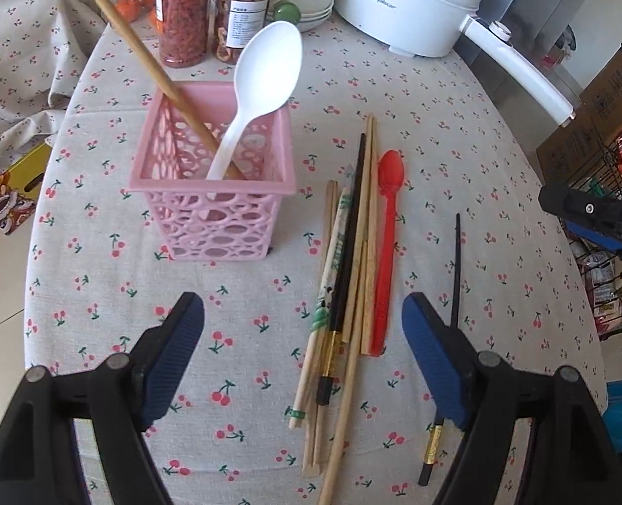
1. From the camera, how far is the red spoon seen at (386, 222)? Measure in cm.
around 25.8 centimetres
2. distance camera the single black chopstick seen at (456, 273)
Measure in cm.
around 25.9 centimetres
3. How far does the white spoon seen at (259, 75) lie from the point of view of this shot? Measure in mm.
around 144 millimetres
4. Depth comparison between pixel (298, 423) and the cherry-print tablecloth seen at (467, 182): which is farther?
the cherry-print tablecloth seen at (467, 182)
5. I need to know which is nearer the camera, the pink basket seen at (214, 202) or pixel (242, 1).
the pink basket seen at (214, 202)
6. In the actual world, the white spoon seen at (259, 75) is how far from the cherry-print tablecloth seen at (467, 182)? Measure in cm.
around 26.5 centimetres
